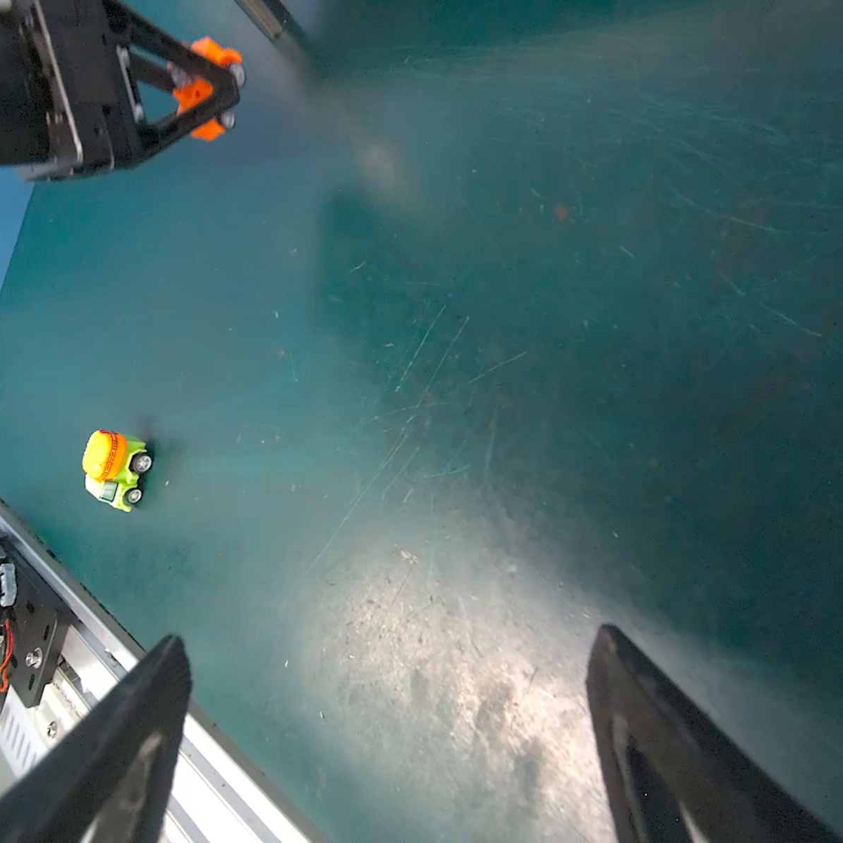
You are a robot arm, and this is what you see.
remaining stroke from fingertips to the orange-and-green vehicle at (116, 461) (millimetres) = 209
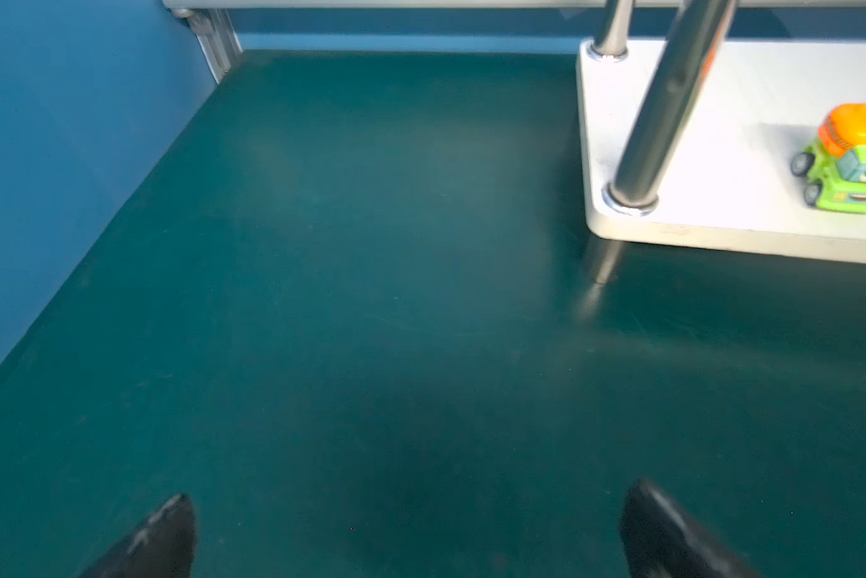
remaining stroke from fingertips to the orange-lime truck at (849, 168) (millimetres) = 146
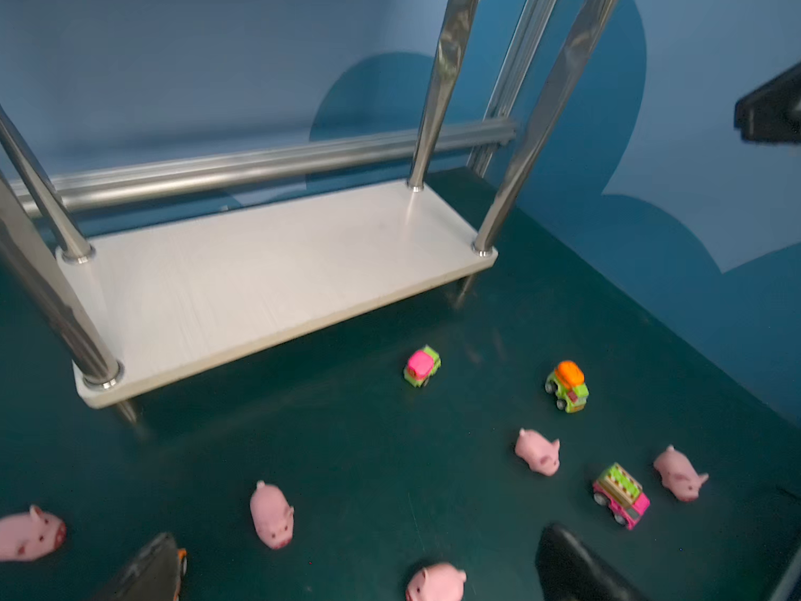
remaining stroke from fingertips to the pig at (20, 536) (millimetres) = 115
